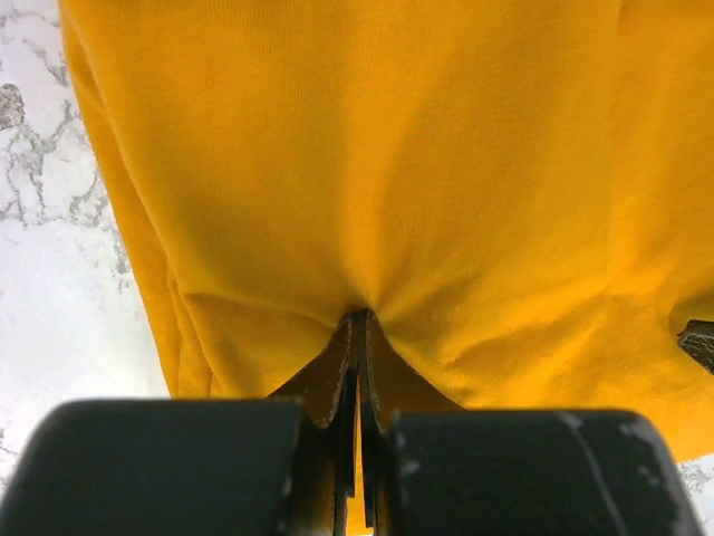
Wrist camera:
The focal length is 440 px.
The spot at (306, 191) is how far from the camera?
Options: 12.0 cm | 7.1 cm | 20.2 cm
12.0 cm
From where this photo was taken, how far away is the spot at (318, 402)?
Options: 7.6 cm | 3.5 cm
7.6 cm
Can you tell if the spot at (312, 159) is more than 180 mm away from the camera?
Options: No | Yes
No
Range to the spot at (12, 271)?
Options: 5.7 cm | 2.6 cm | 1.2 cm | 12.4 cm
12.4 cm
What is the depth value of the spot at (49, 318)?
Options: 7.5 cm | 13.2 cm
13.2 cm
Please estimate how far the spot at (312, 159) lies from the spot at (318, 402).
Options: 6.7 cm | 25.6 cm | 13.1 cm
6.7 cm
